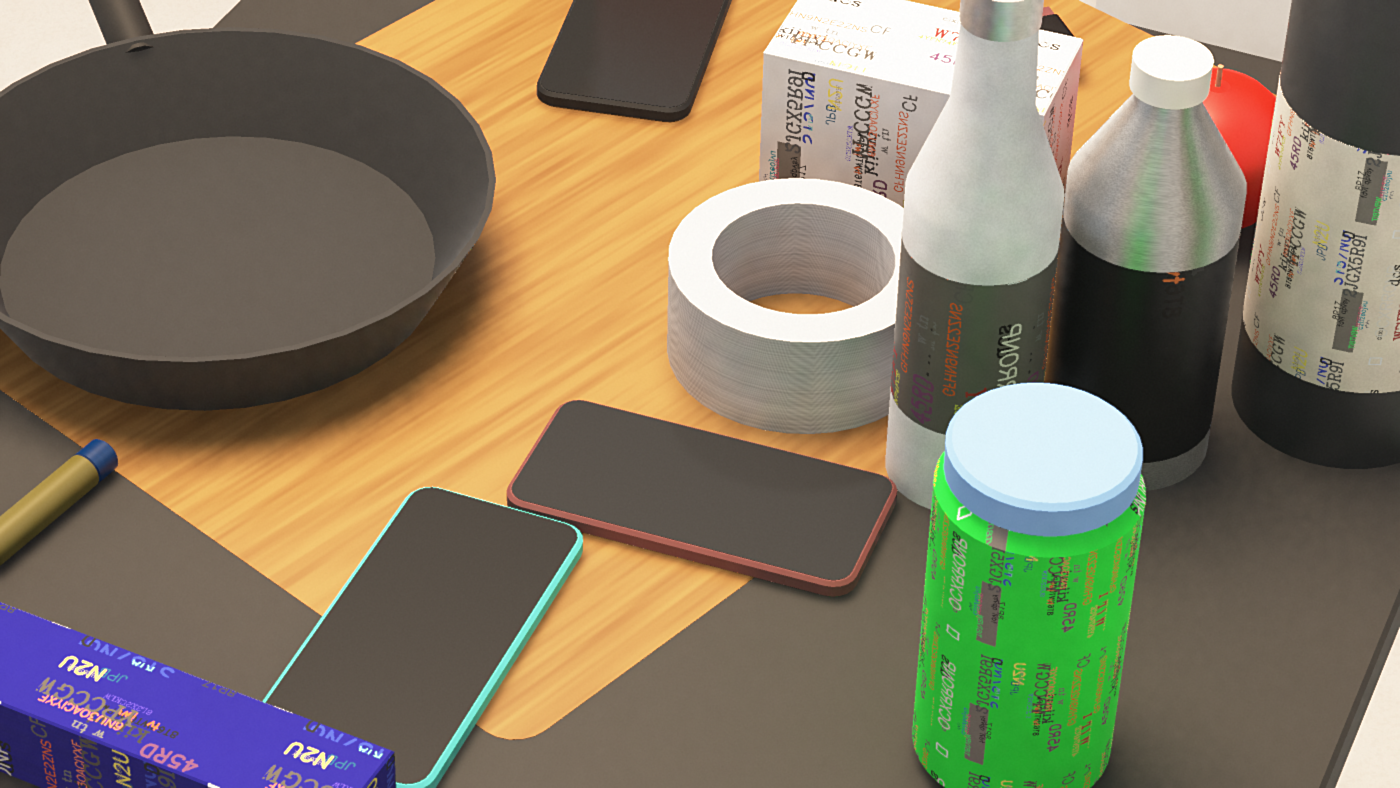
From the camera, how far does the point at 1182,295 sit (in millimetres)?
1278

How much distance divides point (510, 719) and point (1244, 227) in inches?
16.89

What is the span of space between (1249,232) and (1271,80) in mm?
123

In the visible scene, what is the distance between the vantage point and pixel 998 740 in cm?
117.4

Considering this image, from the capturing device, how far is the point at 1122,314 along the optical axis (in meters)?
1.285

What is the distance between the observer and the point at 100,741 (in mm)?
1169

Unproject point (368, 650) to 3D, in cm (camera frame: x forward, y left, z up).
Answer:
(124.8, 12.4, -9.6)

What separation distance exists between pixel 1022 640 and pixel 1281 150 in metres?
0.260

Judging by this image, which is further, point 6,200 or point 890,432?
point 6,200

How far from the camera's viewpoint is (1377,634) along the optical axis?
1278 mm

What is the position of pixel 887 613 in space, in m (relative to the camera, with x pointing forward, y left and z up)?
(1.282, -0.072, -0.084)

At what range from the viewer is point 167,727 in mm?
1174

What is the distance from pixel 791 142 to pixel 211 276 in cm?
25.8

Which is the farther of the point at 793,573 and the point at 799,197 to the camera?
the point at 799,197

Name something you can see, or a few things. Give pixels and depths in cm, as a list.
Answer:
- phone (705,497): 131.9 cm

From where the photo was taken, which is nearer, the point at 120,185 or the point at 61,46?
the point at 120,185

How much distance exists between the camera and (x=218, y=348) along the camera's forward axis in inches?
54.79

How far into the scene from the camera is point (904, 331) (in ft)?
4.231
